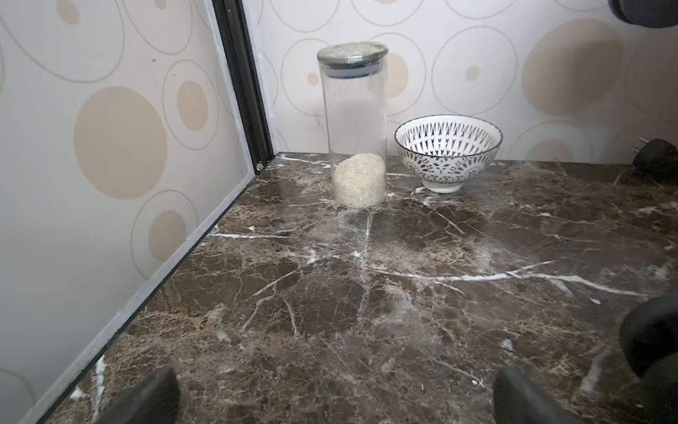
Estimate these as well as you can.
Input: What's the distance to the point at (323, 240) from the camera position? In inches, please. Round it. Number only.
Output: 13
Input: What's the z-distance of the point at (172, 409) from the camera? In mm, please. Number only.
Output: 94
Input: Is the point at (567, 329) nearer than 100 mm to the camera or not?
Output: no
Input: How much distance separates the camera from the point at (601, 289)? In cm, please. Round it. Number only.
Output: 25
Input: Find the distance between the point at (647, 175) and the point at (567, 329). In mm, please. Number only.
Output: 261
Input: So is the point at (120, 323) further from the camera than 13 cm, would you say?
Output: yes
